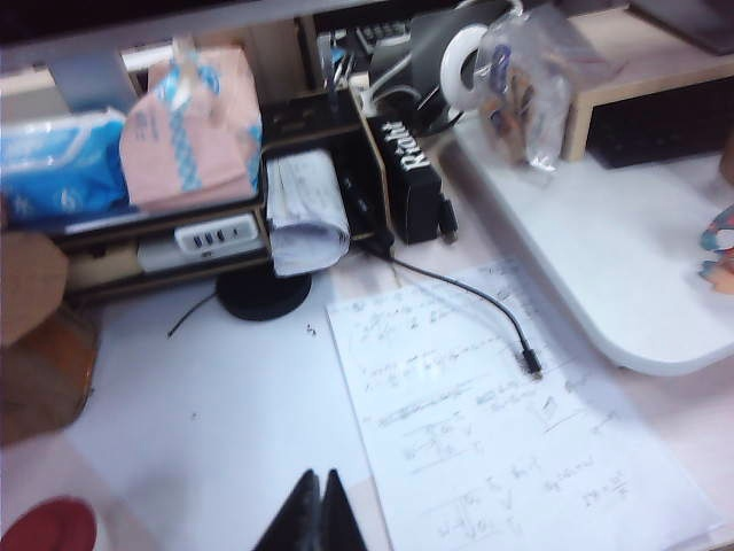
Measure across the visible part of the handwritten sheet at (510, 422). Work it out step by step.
True size: about 21.3 cm
Opposite edges: (369, 461), (621, 393)
Size in the image = sqrt((621 - 369)^2 + (461 - 393)^2) = 261 px
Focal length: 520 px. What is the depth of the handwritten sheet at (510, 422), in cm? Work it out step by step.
Distance from the camera = focal length * true size / size in the image = 520 * 21.3 / 261 = 42.4 cm
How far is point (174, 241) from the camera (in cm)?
54.0
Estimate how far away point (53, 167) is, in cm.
47.2
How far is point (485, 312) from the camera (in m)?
0.509
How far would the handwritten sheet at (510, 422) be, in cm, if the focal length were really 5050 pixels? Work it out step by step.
Distance from the camera = focal length * true size / size in the image = 5050 * 21.3 / 261 = 412.1 cm
